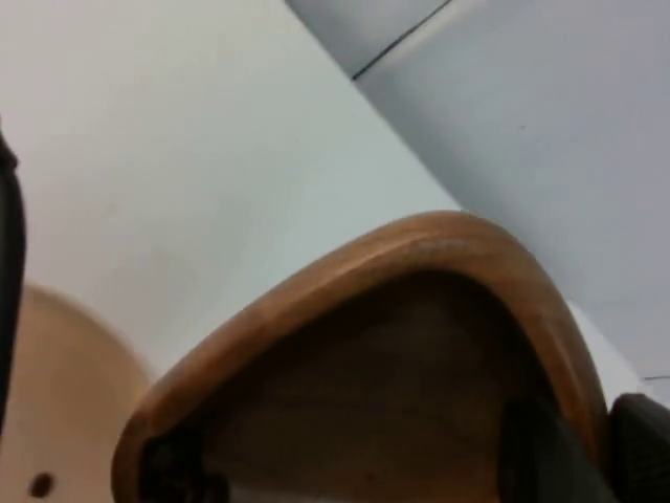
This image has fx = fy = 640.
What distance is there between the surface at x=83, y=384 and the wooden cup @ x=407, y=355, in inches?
11.2 in
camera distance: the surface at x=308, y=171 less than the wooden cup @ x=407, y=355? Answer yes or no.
no
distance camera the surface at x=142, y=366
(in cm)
37.7 cm
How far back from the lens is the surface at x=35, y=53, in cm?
38.6 cm
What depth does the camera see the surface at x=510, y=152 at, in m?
0.534 m
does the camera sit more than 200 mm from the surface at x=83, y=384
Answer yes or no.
yes
